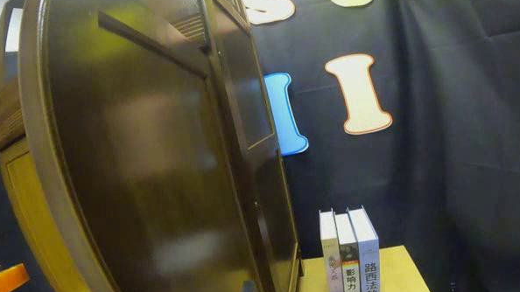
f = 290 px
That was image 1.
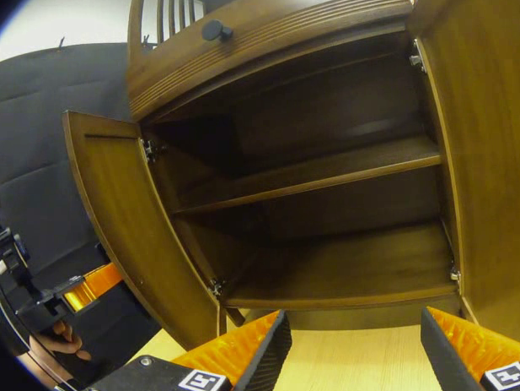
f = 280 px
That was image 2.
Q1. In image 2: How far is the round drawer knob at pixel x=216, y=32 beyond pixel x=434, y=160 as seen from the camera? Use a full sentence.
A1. The depth gap between pixel x=434, y=160 and the farther round drawer knob at pixel x=216, y=32 is 0.032 m.

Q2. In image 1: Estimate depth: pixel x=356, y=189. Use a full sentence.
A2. In camera coordinates, pixel x=356, y=189 has a depth of 0.534 m.

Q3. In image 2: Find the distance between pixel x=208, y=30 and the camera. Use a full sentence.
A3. As far as I can tell, pixel x=208, y=30 is 0.177 m from the camera.

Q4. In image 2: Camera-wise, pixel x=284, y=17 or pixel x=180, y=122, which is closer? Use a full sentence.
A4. Between pixel x=284, y=17 and pixel x=180, y=122, the one more in the foreground is pixel x=284, y=17.

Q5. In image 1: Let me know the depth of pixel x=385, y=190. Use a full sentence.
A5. The depth of pixel x=385, y=190 is 0.524 m.

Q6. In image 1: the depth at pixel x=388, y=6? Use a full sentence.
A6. As far as I can tell, pixel x=388, y=6 is 0.497 m from the camera.

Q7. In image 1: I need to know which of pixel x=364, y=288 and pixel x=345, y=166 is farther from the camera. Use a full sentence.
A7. Depth comparison of pixel x=364, y=288 and pixel x=345, y=166: the farther is pixel x=345, y=166.

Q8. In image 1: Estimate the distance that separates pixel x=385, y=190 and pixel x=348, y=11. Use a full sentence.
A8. The distance separating pixel x=385, y=190 and pixel x=348, y=11 is roughly 0.439 m.

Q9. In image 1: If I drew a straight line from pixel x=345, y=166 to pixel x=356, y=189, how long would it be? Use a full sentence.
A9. The segment joining pixel x=345, y=166 and pixel x=356, y=189 has a length of 0.058 m.

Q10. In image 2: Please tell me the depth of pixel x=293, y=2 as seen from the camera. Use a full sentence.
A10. In camera coordinates, pixel x=293, y=2 has a depth of 0.153 m.

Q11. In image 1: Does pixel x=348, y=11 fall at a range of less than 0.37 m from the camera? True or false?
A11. False.

